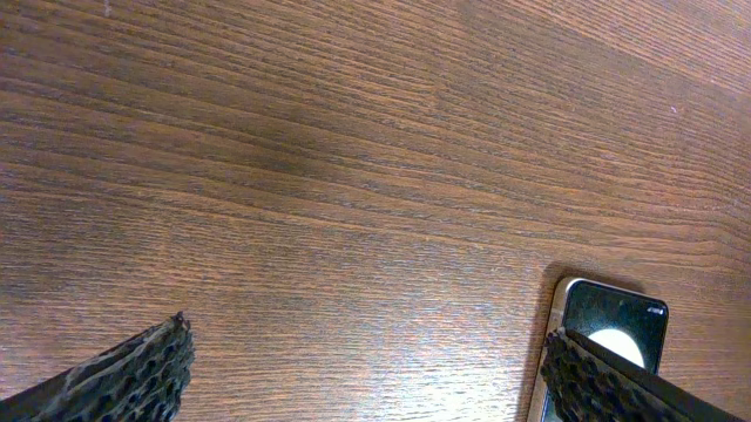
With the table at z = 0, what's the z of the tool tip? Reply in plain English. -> The fingertips are 4.6 cm off the table.
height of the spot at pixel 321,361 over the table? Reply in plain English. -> The spot at pixel 321,361 is 0.0 cm above the table.
